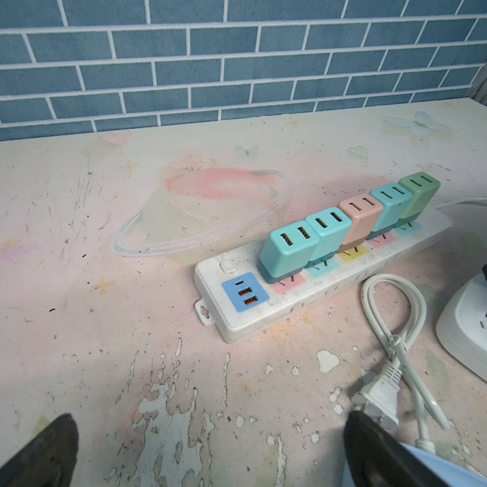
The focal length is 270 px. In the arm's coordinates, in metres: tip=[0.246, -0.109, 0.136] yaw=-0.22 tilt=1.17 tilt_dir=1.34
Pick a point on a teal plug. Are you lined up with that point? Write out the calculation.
Teal plug: at (330, 224)
Going straight down, the gripper lands at: (197, 472)
Error right in the image: about 0.116 m
Error up in the image: about 0.164 m
Image right, in the arm's axes = (cos(yaw), sin(yaw)) = (cos(-0.22), sin(-0.22)) = (0.976, -0.218)
Image up, in the arm's axes = (-sin(yaw), cos(yaw)) = (0.218, 0.976)
Move = error right * image right + error up * image up = 0.116 * (0.976, -0.218) + 0.164 * (0.218, 0.976) = (0.149, 0.135) m
New position = tip + move = (0.246, -0.109) + (0.149, 0.135) = (0.395, 0.026) m
Distance to move = sqrt(0.149^2 + 0.135^2) = 0.201 m
Lined up (within 0.02 m)? 0.201 >= 0.02, so no
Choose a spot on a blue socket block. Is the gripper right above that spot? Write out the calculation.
Blue socket block: at (244, 289)
Going straight down, the gripper lands at: (197, 472)
Error right in the image: about 0.041 m
Error up in the image: about 0.129 m
Image right, in the arm's axes = (cos(yaw), sin(yaw)) = (cos(-0.22), sin(-0.22)) = (0.976, -0.218)
Image up, in the arm's axes = (-sin(yaw), cos(yaw)) = (0.218, 0.976)
Move = error right * image right + error up * image up = 0.041 * (0.976, -0.218) + 0.129 * (0.218, 0.976) = (0.068, 0.117) m
New position = tip + move = (0.246, -0.109) + (0.068, 0.117) = (0.314, 0.008) m
Distance to move = sqrt(0.068^2 + 0.117^2) = 0.135 m
Lined up (within 0.02 m)? 0.135 >= 0.02, so no
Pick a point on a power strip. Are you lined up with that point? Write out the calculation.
Power strip: at (282, 298)
Going straight down, the gripper lands at: (197, 472)
Error right in the image: about 0.076 m
Error up in the image: about 0.119 m
Image right, in the arm's axes = (cos(yaw), sin(yaw)) = (cos(-0.22), sin(-0.22)) = (0.976, -0.218)
Image up, in the arm's axes = (-sin(yaw), cos(yaw)) = (0.218, 0.976)
Move = error right * image right + error up * image up = 0.076 * (0.976, -0.218) + 0.119 * (0.218, 0.976) = (0.100, 0.100) m
New position = tip + move = (0.246, -0.109) + (0.100, 0.100) = (0.346, -0.009) m
Distance to move = sqrt(0.100^2 + 0.100^2) = 0.141 m
Lined up (within 0.02 m)? 0.141 >= 0.02, so no
